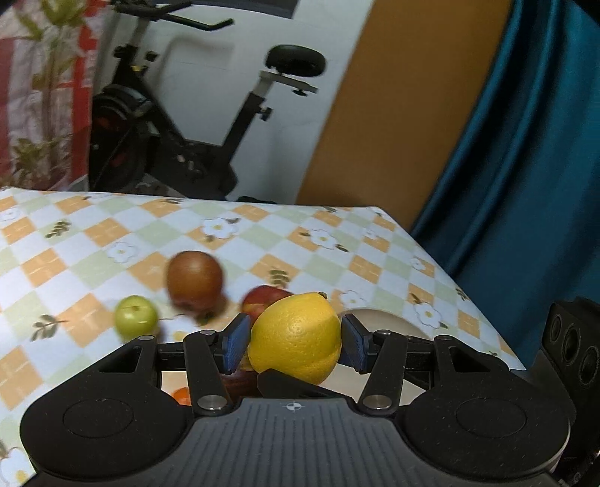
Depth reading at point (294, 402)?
About 0.060 metres.
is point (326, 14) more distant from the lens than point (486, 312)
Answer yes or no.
Yes.
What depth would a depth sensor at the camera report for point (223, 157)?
About 0.954 metres.
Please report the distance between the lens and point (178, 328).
About 0.259 metres.
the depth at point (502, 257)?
About 0.454 metres.
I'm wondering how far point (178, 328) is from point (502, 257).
About 0.573 metres.
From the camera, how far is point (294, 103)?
About 1.065 metres.
